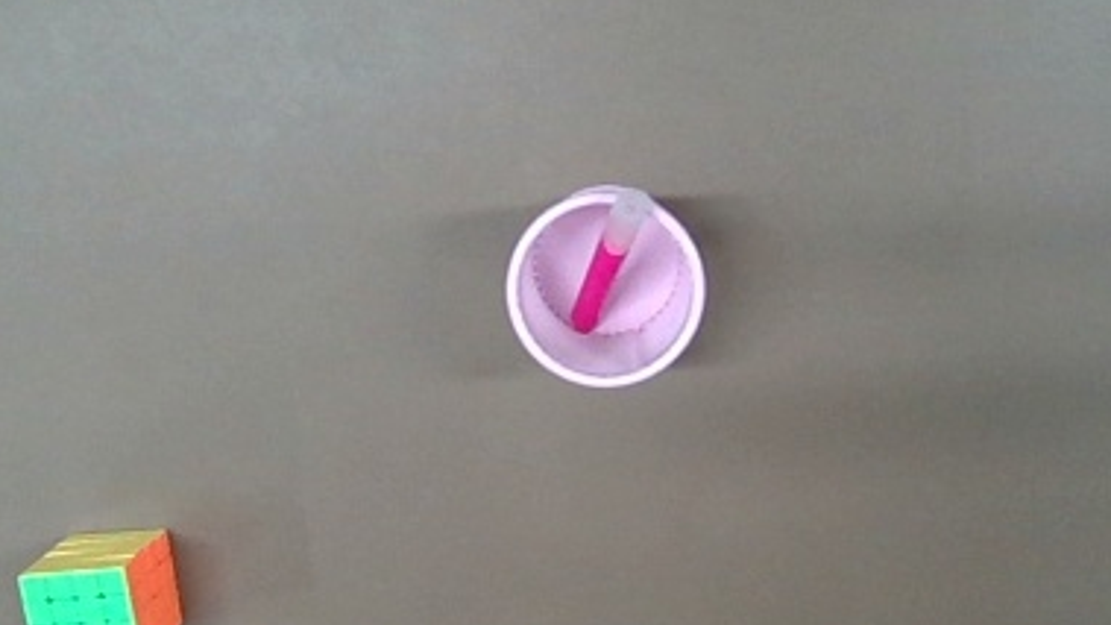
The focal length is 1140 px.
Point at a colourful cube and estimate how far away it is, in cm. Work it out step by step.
Position in the image: (98, 602)
Edge pixels: (24, 614), (181, 593)
Apparent size = sqrt((181 - 24)^2 + (614 - 593)^2) = 158 px
Actual size: about 8.3 cm
Depth = focal length * actual size / apparent size = 1140 * 8.3 / 158 = 59.9 cm
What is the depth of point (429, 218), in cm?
61.7
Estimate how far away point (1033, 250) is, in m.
0.60
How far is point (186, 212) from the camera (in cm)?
62.3
